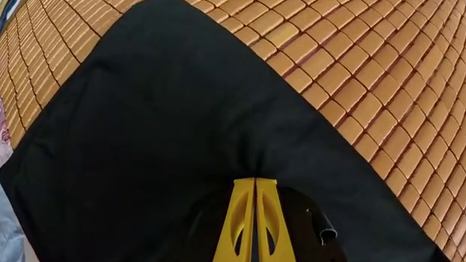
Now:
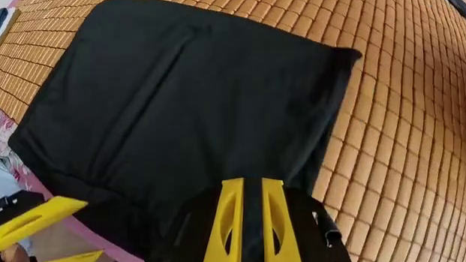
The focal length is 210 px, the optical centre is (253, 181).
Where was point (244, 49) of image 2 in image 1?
[346, 216]
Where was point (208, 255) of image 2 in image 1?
moved
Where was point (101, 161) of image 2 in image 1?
out of view
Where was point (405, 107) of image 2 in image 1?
out of view
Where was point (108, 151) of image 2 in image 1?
out of view
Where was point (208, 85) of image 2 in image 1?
hidden
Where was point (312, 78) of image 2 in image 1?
out of view
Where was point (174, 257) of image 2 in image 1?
on the gripper
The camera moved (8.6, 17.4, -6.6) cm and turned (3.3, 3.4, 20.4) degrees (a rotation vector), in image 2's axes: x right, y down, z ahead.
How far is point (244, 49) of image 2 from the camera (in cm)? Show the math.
Same point in image 1: (346, 216)
Lens distortion: too large to triangulate
Estimated depth ≈ 23.3 cm
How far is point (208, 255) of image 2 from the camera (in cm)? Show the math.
Same point in image 1: it moved, so can't triangulate
Estimated depth ≈ 7.4 cm
